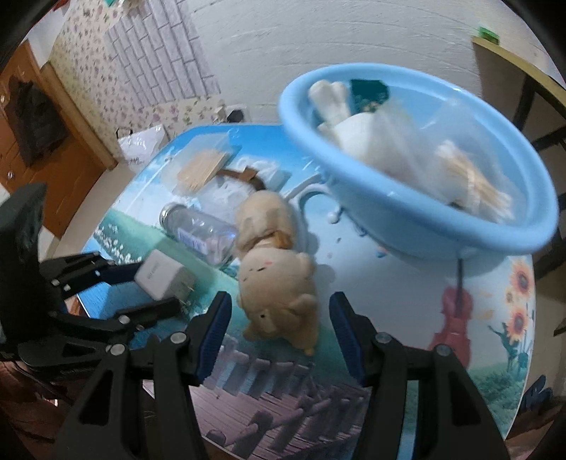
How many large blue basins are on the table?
There is one large blue basin.
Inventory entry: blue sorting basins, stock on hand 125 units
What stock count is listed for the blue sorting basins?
The listed stock is 125 units.
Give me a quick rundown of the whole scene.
A patterned table holds a lumpy tan-brown object in the middle, with clear plastic items next to it. A large blue basin with more items in it sits at the upper right. Black gripper parts come in from the left and bottom, and one on the left is up against a small grey object.
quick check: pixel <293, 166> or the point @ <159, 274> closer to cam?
the point @ <159, 274>
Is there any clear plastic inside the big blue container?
Yes, there is clear, crumpled-looking plastic inside it.
